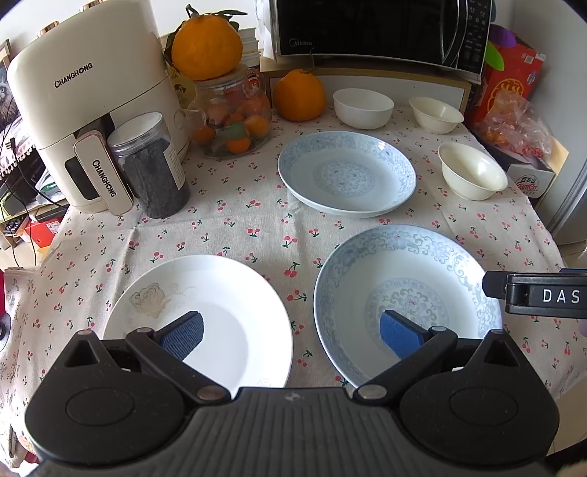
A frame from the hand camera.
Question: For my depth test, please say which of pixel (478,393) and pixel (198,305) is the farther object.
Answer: pixel (198,305)

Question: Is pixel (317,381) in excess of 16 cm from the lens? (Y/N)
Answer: Y

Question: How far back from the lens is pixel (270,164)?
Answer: 37.1 cm

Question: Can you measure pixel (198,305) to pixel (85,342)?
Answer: 17.3 cm

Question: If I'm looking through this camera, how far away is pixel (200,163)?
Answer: 39.2 cm

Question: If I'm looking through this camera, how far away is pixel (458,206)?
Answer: 31.5 cm

